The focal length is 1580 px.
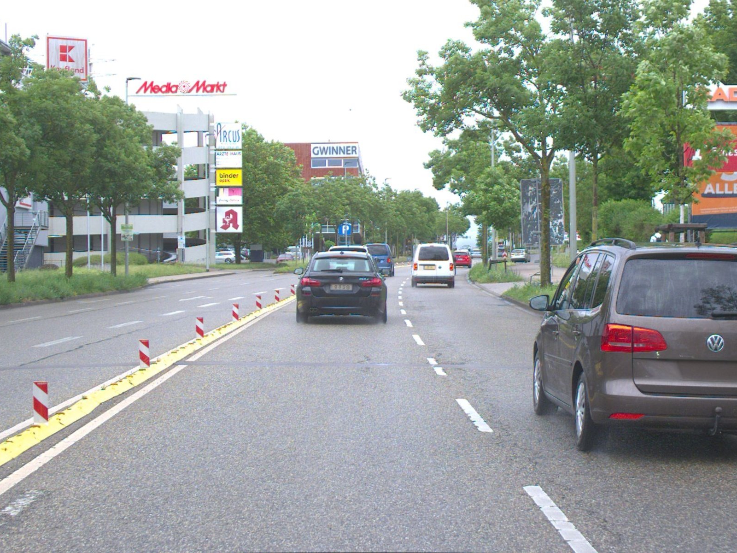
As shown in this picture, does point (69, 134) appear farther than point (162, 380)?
Yes

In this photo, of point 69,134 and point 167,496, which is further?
point 69,134

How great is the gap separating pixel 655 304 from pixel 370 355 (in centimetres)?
993

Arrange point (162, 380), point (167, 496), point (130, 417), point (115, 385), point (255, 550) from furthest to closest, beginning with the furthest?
point (162, 380), point (115, 385), point (130, 417), point (167, 496), point (255, 550)

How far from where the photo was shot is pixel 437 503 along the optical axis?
9.47m

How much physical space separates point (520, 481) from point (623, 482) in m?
0.67

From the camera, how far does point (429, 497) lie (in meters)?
9.67

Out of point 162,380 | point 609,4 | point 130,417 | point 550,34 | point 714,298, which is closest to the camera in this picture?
point 714,298

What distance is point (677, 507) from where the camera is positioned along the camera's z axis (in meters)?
9.34

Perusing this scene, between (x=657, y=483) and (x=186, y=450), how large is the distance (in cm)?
360

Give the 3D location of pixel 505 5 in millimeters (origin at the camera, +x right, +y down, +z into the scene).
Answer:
(3761, -7363, 43150)

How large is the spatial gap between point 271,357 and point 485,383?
14.3 ft

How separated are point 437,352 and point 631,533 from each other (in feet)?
46.0

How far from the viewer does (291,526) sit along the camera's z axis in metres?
8.59

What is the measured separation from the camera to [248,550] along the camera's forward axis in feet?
26.1

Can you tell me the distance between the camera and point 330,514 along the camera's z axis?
8.86 metres

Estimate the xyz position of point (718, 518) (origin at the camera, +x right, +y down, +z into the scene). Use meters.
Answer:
(1.98, 1.36, 8.97)

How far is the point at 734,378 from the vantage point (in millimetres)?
10772

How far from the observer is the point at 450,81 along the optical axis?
46906 millimetres

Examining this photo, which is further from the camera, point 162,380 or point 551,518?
point 162,380

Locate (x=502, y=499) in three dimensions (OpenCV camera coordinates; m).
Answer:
(0.81, 1.34, 9.59)

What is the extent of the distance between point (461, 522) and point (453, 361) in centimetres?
1239

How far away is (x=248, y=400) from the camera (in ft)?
50.8
